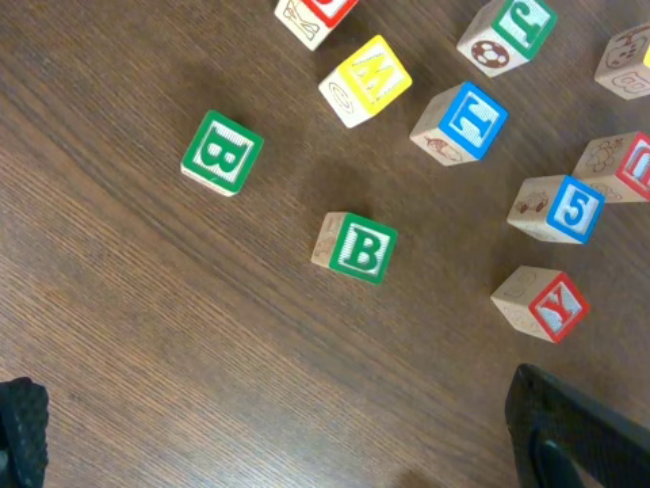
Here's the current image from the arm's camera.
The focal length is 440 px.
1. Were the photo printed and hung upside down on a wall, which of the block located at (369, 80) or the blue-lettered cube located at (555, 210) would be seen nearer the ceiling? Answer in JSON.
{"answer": "the blue-lettered cube"}
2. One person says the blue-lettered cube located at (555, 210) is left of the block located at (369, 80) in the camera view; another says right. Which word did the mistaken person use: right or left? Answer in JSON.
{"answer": "left"}
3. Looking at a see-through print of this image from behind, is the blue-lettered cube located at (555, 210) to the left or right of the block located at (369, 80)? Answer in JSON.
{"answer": "left"}
